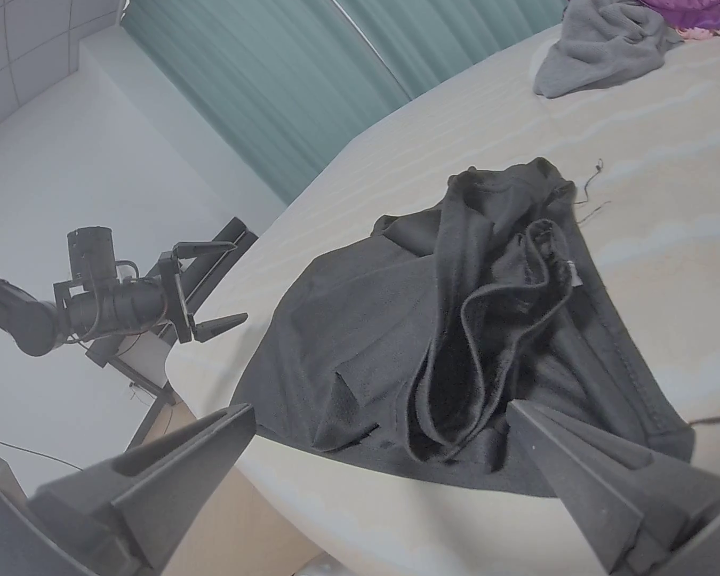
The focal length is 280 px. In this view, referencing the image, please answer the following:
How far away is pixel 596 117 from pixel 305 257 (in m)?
0.433

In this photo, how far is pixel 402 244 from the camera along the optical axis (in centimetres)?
23.8

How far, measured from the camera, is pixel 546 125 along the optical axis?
235 millimetres

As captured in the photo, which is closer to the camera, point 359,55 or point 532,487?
point 532,487

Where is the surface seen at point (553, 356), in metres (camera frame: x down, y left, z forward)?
(0.030, -0.082, 0.101)

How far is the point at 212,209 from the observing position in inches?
87.48

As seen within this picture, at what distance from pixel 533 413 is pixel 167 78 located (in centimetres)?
322.0

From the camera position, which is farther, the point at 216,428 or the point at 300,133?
the point at 300,133

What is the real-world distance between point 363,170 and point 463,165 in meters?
0.380

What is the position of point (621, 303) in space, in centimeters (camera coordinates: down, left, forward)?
(0.9, -12.3, 9.9)

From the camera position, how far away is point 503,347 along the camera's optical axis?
0.115m

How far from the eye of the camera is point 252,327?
15.72 inches

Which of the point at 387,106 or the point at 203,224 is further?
the point at 203,224

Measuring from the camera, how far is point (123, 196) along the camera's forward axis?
1.776m

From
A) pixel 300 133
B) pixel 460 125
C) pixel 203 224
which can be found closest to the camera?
pixel 460 125

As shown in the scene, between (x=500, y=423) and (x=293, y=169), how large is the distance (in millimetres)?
2489

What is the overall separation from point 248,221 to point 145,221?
0.892 meters

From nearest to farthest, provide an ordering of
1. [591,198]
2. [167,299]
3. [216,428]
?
[216,428] < [591,198] < [167,299]

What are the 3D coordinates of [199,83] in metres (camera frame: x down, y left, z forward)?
(-1.716, 1.404, 1.812)

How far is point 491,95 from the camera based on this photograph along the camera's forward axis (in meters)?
0.435

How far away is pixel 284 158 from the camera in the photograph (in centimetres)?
218.4

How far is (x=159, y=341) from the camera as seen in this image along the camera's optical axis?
204.5 cm

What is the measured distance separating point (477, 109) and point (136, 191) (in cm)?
253.9
